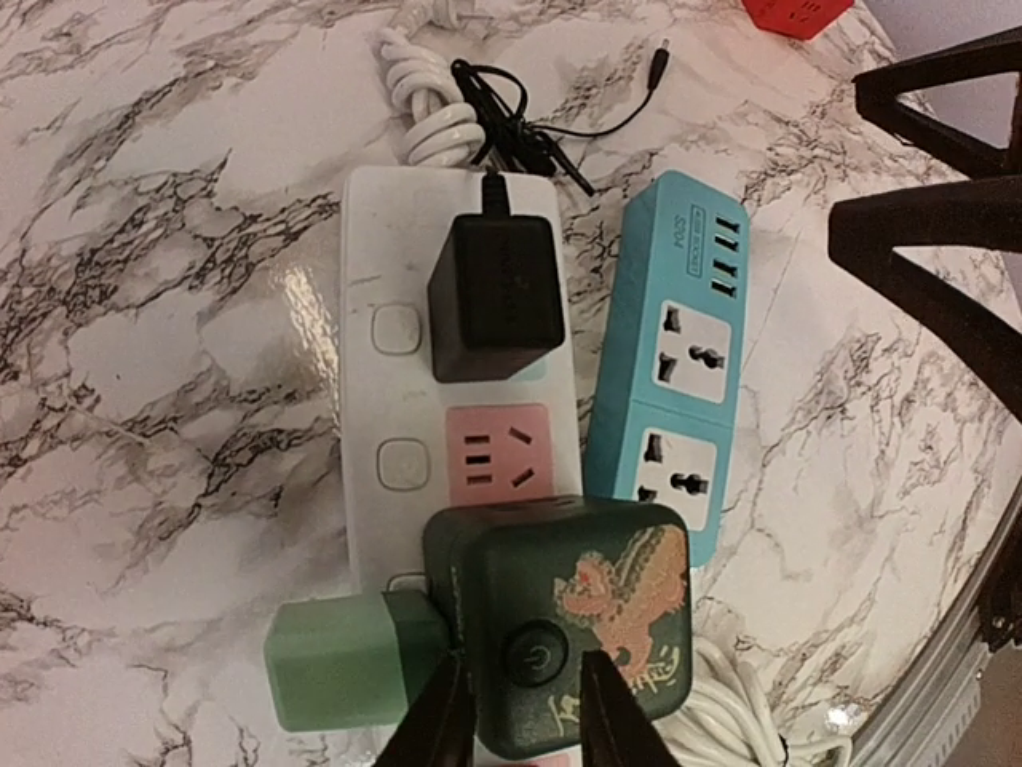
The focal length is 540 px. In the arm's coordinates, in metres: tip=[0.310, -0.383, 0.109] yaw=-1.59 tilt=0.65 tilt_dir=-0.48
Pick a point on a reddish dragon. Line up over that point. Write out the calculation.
Reddish dragon: at (615, 600)
Going straight down, the gripper lands at: (511, 658)
Offset right in the image ≈ 0.025 m
Offset up in the image ≈ 0.009 m
Image right, in the arm's axes = (cos(yaw), sin(yaw)) = (cos(-1.59), sin(-1.59)) = (-0.019, -1.000)
Image up, in the arm's axes = (-sin(yaw), cos(yaw)) = (1.000, -0.019)
Move = offset right × image right + offset up × image up = 0.025 × (-0.019, -1.000) + 0.009 × (1.000, -0.019) = (0.009, -0.025) m
Goal = tip + move = (0.310, -0.383) + (0.009, -0.025) = (0.319, -0.408) m
Length of the move = √(0.009² + (-0.025)²) = 0.027 m
Lined up before the move (within 0.02 m)? 0.027 ≥ 0.02, so no
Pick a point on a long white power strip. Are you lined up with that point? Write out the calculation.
Long white power strip: at (371, 240)
Going straight down, the gripper lands at: (511, 658)
Offset right in the image ≈ -0.028 m
Offset up in the image ≈ 0.113 m
Image right, in the arm's axes = (cos(yaw), sin(yaw)) = (cos(-1.59), sin(-1.59)) = (-0.019, -1.000)
Image up, in the arm's axes = (-sin(yaw), cos(yaw)) = (1.000, -0.019)
Move = offset right × image right + offset up × image up = -0.028 × (-0.019, -1.000) + 0.113 × (1.000, -0.019) = (0.114, 0.026) m
Goal = tip + move = (0.310, -0.383) + (0.114, 0.026) = (0.424, -0.357) m
Length of the move = √(0.114² + 0.026²) = 0.117 m
Lined up (within 0.02 m)? 0.117 ≥ 0.02, so no
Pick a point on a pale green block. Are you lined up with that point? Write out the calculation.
Pale green block: at (336, 663)
Going straight down, the gripper lands at: (511, 658)
Offset right in the image ≈ -0.037 m
Offset up in the image ≈ -0.005 m
Image right, in the arm's axes = (cos(yaw), sin(yaw)) = (cos(-1.59), sin(-1.59)) = (-0.019, -1.000)
Image up, in the arm's axes = (-sin(yaw), cos(yaw)) = (1.000, -0.019)
Move = offset right × image right + offset up × image up = -0.037 × (-0.019, -1.000) + (-0.005) × (1.000, -0.019) = (-0.004, 0.037) m
Goal = tip + move = (0.310, -0.383) + (-0.004, 0.037) = (0.306, -0.346) m
Length of the move = √((-0.004)² + 0.037²) = 0.037 m
Lined up (within 0.02 m)? 0.037 ≥ 0.02, so no
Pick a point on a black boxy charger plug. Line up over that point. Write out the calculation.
Black boxy charger plug: at (495, 294)
Going straight down, the gripper lands at: (511, 658)
Offset right in the image ≈ 0.001 m
Offset up in the image ≈ 0.081 m
Image right, in the arm's axes = (cos(yaw), sin(yaw)) = (cos(-1.59), sin(-1.59)) = (-0.019, -1.000)
Image up, in the arm's axes = (-sin(yaw), cos(yaw)) = (1.000, -0.019)
Move = offset right × image right + offset up × image up = 0.001 × (-0.019, -1.000) + 0.081 × (1.000, -0.019) = (0.081, -0.003) m
Goal = tip + move = (0.310, -0.383) + (0.081, -0.003) = (0.391, -0.386) m
Length of the move = √(0.081² + (-0.003)²) = 0.081 m
Lined up before the move (within 0.02 m)? 0.081 ≥ 0.02, so no
